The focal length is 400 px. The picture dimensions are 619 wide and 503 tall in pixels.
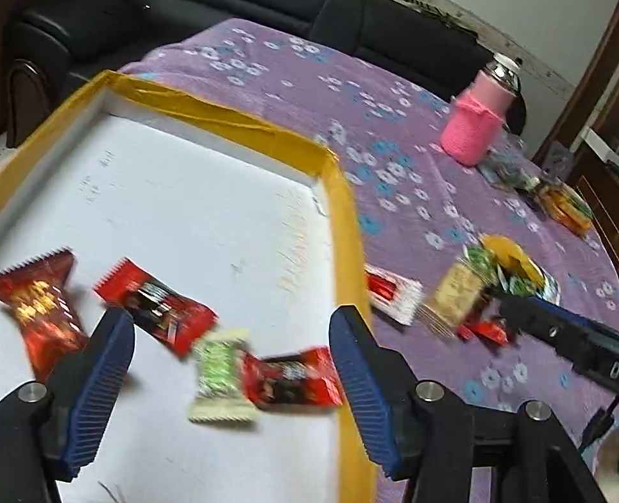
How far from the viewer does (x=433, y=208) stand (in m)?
0.45

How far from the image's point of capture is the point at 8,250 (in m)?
0.18

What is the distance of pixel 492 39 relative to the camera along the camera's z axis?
1.55 metres

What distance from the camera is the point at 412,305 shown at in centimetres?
29.7

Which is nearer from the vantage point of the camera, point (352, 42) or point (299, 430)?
point (299, 430)

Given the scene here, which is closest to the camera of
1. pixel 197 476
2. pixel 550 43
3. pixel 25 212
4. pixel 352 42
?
pixel 197 476

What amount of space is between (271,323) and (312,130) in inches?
9.80

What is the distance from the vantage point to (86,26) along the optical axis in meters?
0.97

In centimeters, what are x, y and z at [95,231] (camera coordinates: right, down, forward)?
(-13.4, -1.1, 22.3)

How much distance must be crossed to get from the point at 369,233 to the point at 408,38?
1.39 meters

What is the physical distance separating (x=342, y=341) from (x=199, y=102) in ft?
0.91

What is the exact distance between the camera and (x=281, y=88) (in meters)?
0.50

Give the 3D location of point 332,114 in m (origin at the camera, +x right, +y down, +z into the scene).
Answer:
(0.035, -0.182, 0.511)

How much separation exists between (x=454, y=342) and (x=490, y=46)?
1796 millimetres

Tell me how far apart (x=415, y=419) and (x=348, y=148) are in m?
0.39

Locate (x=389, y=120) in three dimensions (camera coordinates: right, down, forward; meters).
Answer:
(0.133, -0.203, 0.598)

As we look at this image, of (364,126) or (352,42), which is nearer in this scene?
(364,126)

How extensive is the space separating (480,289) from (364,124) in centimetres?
29.9

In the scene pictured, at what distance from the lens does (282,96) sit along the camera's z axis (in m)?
0.48

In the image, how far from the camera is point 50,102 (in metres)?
1.03

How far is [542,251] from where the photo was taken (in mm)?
509

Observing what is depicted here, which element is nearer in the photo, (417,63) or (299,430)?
(299,430)

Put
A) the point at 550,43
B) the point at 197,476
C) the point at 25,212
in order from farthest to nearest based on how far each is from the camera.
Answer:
the point at 550,43, the point at 25,212, the point at 197,476
